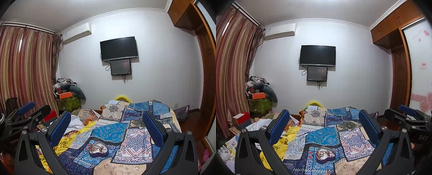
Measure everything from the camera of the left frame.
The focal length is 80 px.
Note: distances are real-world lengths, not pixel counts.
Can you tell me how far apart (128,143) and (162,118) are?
0.498 metres

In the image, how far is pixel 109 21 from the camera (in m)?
1.548

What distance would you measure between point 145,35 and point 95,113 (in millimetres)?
1793

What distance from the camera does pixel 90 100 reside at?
198.0cm

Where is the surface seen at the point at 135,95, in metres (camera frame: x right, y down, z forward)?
(0.550, 0.155, 1.660)

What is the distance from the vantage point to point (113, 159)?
0.265m

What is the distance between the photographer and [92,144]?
0.408 meters

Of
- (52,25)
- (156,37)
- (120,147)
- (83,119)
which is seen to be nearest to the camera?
(120,147)

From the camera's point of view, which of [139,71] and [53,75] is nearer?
[139,71]

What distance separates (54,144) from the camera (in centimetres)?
6.6

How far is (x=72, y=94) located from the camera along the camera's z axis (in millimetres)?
1731

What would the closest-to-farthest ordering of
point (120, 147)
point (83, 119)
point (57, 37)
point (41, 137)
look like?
1. point (41, 137)
2. point (120, 147)
3. point (83, 119)
4. point (57, 37)

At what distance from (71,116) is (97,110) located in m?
0.406

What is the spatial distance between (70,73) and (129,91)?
5.100 ft

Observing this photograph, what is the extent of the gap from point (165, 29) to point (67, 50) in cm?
251.6

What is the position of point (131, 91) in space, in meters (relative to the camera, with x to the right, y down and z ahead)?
(0.471, 0.074, 1.671)

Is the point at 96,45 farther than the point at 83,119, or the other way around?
the point at 96,45

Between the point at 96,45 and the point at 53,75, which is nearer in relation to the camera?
the point at 96,45

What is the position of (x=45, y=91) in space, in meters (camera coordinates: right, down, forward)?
(-1.426, 0.096, 1.551)

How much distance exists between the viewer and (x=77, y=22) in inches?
68.66

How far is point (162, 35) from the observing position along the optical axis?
1.262 metres

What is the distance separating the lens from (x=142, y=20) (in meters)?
1.330

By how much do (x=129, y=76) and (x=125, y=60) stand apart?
0.324 m
